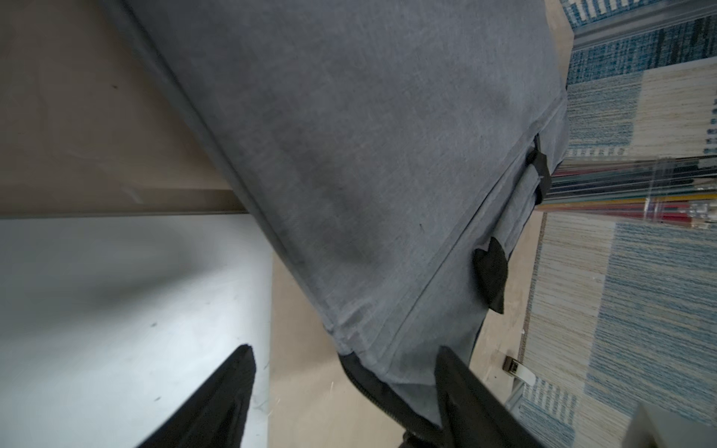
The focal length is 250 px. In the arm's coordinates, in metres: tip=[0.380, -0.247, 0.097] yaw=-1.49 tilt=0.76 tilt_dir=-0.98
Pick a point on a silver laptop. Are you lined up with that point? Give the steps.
Silver laptop: at (116, 310)
Where the gripper would land if lowered straight down: (274, 296)
Gap right in the picture ~ -0.068 m
Gap up in the picture ~ 0.016 m, ignoring height (the point only appears below the landing spot because of the viewpoint)
Picture right, in the arm's axes = (cos(yaw), sin(yaw)) = (cos(-1.49), sin(-1.49)) = (0.081, -0.997)
Picture up, in the arm's axes = (-sin(yaw), cos(yaw)) = (0.997, 0.081)
Move = gap right * picture right + gap up * picture up = -0.068 * (0.081, -0.997) + 0.016 * (0.997, 0.081) = (0.010, 0.069) m
New position = tip + move = (0.380, -0.247) + (0.010, 0.069) = (0.390, -0.178) m
Distance to move = sqrt(0.010**2 + 0.069**2) = 0.070 m
Lined up (within 0.02 m)? 0.070 >= 0.02, so no
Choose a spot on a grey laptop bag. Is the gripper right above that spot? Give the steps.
Grey laptop bag: at (368, 154)
Where the gripper would land if lowered straight down: (274, 296)
Gap right in the picture ~ 0.026 m
Gap up in the picture ~ 0.075 m
Picture right, in the arm's axes = (cos(yaw), sin(yaw)) = (cos(-1.49), sin(-1.49)) = (0.081, -0.997)
Picture up, in the arm's axes = (-sin(yaw), cos(yaw)) = (0.997, 0.081)
Move = gap right * picture right + gap up * picture up = 0.026 * (0.081, -0.997) + 0.075 * (0.997, 0.081) = (0.077, -0.020) m
New position = tip + move = (0.380, -0.247) + (0.077, -0.020) = (0.457, -0.267) m
Distance to move = sqrt(0.077**2 + (-0.020)**2) = 0.080 m
Lined up (within 0.02 m)? 0.080 >= 0.02, so no
